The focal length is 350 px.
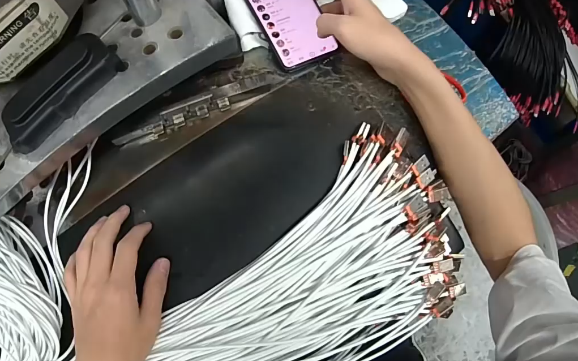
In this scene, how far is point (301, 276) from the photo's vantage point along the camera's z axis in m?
0.304

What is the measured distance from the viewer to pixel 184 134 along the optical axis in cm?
36.0

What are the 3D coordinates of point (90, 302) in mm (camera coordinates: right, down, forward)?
(-168, 101, 249)

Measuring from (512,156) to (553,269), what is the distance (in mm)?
1011

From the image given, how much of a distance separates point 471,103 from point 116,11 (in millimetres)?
399

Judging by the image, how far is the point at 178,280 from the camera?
31.5cm

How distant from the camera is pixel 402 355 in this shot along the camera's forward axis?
1.617 feet

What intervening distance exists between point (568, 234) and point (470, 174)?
1.130 m

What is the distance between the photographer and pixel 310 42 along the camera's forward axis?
0.373 metres

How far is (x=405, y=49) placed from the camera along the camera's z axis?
31.2 cm

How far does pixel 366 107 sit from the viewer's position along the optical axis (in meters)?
0.373

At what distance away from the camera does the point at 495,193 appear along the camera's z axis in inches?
12.07

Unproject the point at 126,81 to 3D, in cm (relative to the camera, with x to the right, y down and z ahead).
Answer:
(-12.1, -7.9, 23.8)

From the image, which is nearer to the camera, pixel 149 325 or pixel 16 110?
pixel 16 110

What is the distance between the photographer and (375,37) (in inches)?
12.24

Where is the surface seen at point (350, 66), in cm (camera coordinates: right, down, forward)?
(7.3, -13.3, 38.6)

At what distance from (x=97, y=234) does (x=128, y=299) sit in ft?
0.238

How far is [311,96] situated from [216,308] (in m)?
0.238

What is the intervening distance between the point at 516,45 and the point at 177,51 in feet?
1.843
